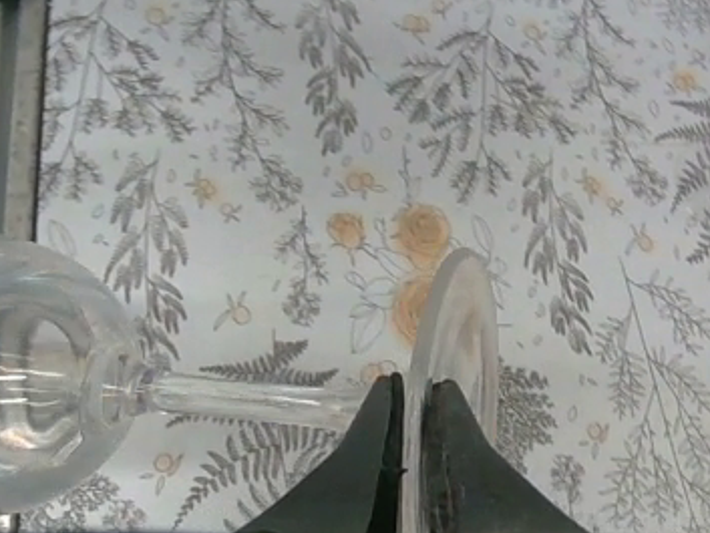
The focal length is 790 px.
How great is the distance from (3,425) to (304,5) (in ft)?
1.00

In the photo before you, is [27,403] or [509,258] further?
[509,258]

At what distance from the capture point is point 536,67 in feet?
1.43

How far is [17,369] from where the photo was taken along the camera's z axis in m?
0.18

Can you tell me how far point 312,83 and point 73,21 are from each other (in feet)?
0.39

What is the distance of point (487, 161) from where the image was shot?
0.41 metres

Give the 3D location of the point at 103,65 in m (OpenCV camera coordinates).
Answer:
(-0.121, -0.097, 0.395)

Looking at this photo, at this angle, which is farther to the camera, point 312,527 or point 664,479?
point 664,479

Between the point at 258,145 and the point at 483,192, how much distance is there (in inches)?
4.58

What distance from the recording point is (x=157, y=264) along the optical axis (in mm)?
370

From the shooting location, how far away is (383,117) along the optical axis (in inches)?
16.17

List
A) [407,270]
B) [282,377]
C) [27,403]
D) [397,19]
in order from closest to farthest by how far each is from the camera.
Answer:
[27,403], [282,377], [407,270], [397,19]

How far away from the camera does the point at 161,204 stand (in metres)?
0.38

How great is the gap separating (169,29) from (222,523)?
0.24m

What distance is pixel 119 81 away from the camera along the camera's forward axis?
394mm

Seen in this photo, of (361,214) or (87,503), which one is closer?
(87,503)

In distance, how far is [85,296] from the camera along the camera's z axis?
0.639ft

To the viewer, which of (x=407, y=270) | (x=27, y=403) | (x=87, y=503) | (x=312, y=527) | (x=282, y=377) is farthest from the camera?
(x=407, y=270)

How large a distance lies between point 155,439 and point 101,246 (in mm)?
91

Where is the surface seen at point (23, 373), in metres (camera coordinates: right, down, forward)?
(-0.072, 0.023, 0.177)

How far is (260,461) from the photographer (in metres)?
0.35

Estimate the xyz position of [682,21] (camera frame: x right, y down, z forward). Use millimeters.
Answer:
(197, -148, 462)

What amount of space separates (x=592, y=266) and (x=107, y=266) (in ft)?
0.78
